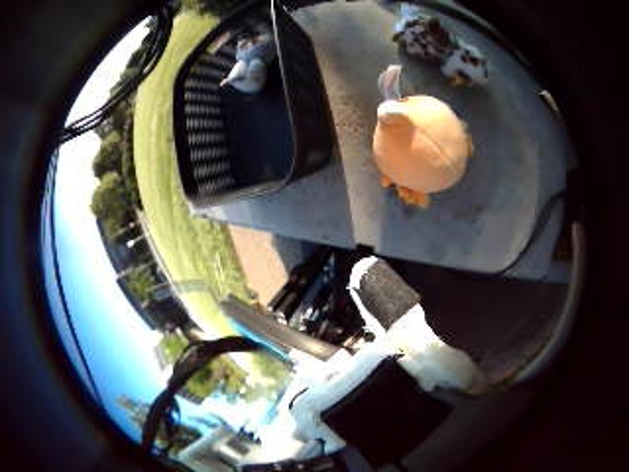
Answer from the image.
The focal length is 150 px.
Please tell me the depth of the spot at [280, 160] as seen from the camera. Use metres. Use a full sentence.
The depth of the spot at [280, 160] is 0.29 m.
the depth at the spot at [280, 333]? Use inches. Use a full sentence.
The depth of the spot at [280, 333] is 11 in.
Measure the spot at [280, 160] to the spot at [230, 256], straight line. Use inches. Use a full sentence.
Measured point to point, the spot at [280, 160] and the spot at [230, 256] are 70 in apart.
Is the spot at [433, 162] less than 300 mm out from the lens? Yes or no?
yes
